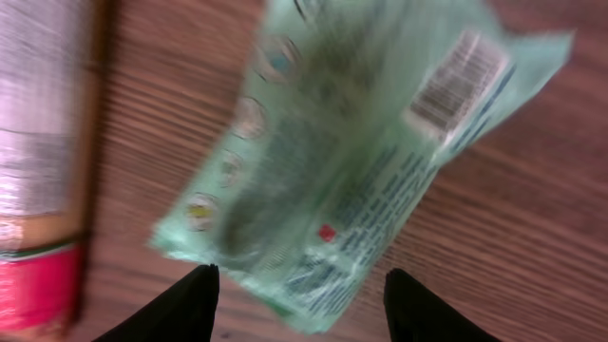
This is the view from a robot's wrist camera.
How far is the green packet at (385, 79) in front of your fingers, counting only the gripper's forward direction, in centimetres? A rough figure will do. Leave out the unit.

3

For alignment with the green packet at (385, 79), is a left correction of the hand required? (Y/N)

N.

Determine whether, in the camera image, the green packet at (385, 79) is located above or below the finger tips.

Above.

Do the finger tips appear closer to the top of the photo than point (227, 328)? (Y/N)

Y.

